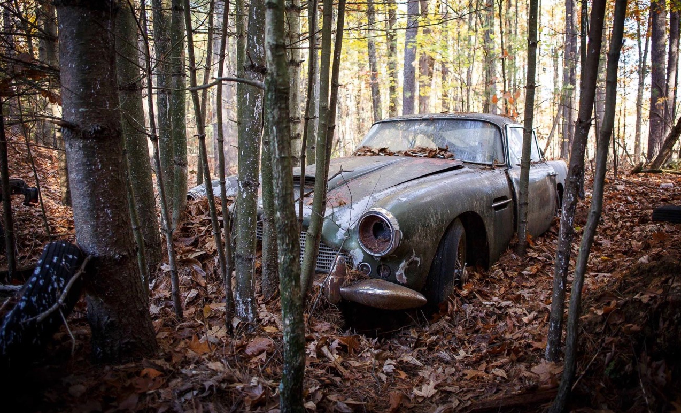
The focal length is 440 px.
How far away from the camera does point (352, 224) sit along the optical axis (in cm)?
319

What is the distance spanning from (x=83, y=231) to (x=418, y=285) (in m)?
2.14

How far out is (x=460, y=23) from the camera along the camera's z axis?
1565 centimetres

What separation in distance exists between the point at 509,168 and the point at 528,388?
3.00 metres

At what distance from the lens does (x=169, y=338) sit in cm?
246

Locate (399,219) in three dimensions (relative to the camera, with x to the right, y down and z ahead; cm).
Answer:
(40, 9, 299)

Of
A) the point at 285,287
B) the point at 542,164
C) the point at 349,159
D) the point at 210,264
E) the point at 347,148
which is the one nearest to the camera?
the point at 285,287

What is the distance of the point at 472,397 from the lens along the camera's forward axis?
227 cm

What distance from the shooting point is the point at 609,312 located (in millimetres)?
2344

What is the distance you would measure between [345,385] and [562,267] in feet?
4.21

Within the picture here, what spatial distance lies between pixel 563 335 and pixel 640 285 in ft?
1.65

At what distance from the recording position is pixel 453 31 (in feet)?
56.8

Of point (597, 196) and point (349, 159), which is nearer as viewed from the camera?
point (597, 196)

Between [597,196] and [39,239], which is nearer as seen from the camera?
[597,196]

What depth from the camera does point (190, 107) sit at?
22344 mm

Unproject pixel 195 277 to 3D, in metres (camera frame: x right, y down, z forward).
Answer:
(-1.17, 0.58, 3.53)

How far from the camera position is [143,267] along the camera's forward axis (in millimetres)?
2584

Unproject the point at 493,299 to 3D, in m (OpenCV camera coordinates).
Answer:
(1.27, 0.77, 3.64)

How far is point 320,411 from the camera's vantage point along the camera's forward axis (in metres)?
2.08

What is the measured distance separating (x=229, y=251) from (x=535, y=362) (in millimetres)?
1909

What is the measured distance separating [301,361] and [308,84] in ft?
5.24

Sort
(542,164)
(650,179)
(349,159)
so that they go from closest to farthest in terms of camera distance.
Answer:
(349,159) → (542,164) → (650,179)

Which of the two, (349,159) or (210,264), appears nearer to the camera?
(210,264)
